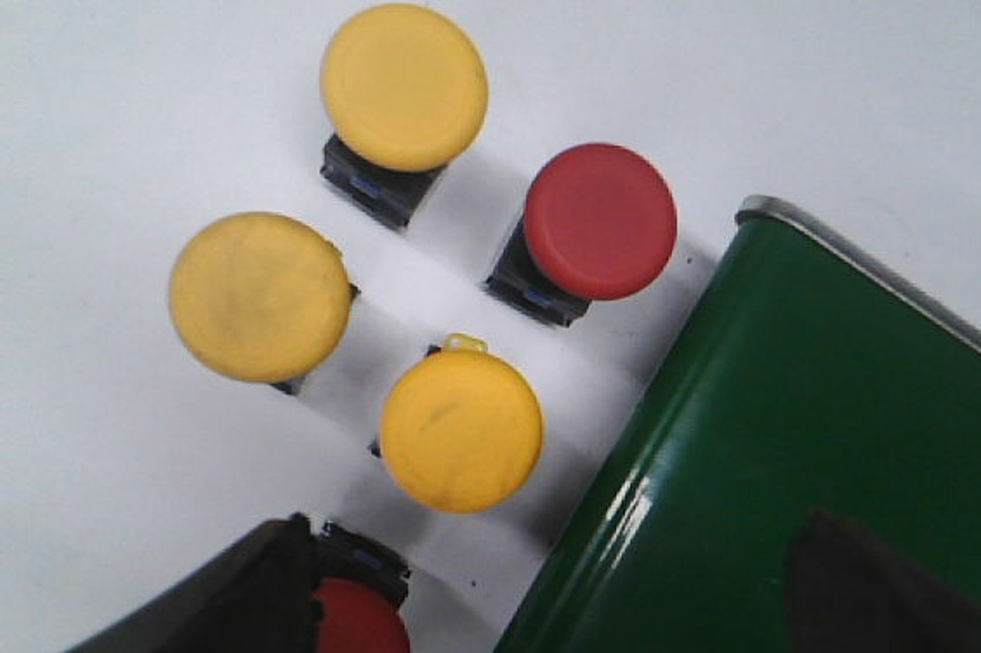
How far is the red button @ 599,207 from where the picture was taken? 205 millimeters
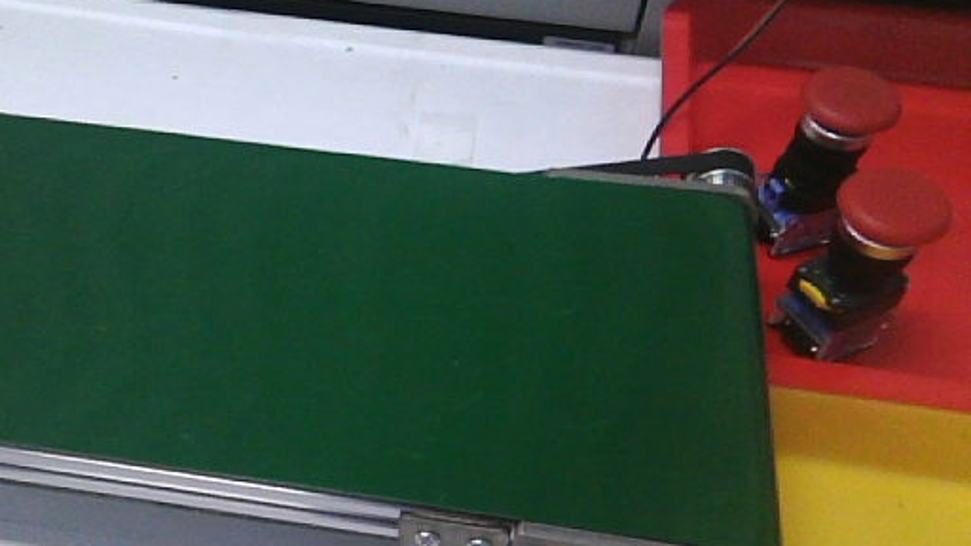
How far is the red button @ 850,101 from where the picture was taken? 372 millimeters
